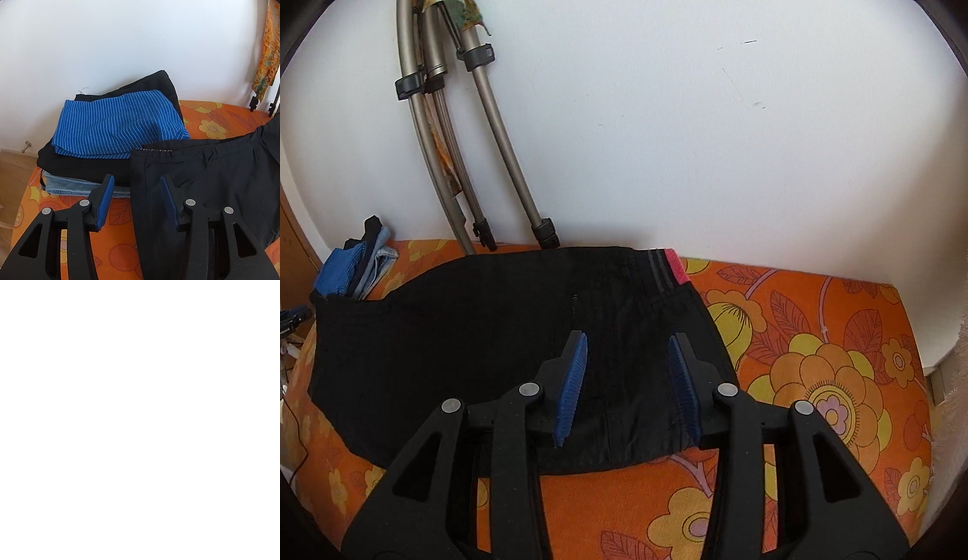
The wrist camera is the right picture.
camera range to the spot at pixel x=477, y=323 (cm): 22.4
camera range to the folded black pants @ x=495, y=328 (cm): 21.5
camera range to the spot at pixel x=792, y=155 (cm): 18.1
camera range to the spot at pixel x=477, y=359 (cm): 20.5
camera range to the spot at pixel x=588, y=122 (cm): 20.8
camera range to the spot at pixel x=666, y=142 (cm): 20.8
